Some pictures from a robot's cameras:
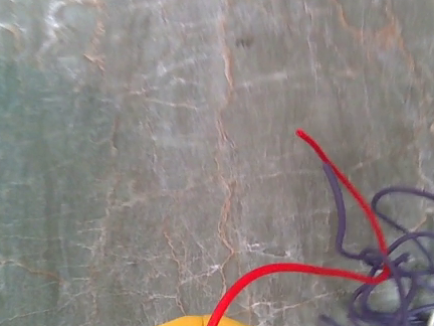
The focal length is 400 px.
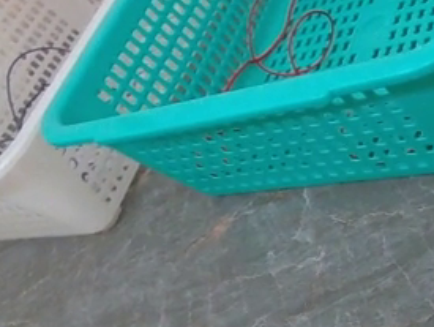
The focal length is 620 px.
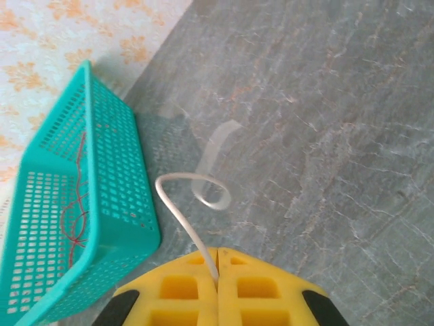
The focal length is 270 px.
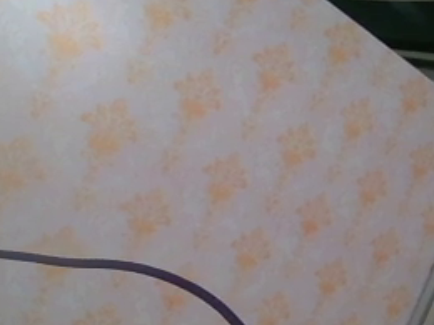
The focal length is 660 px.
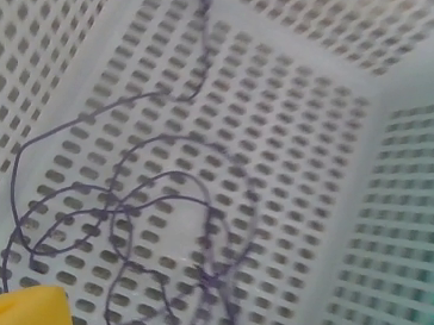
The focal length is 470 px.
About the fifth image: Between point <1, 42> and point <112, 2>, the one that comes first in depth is point <1, 42>.
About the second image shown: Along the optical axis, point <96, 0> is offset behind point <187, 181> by 304 mm.
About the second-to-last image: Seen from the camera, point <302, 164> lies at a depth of 743 mm.
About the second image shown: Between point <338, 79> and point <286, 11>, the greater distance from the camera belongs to point <286, 11>.
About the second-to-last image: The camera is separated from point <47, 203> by 585 mm.
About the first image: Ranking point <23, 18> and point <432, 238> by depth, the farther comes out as point <23, 18>.
